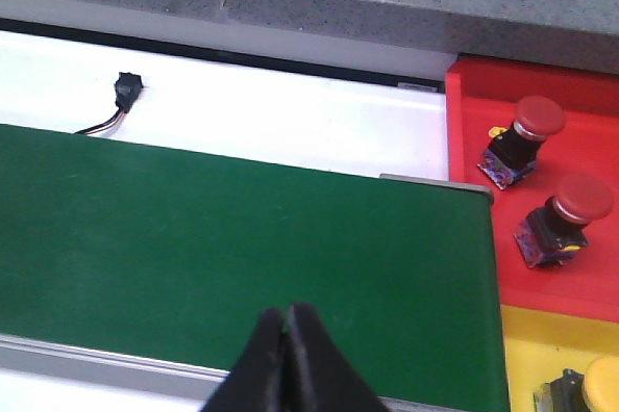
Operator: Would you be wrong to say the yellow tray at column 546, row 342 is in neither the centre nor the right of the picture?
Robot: yes
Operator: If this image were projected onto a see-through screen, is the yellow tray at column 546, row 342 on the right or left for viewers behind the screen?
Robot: left
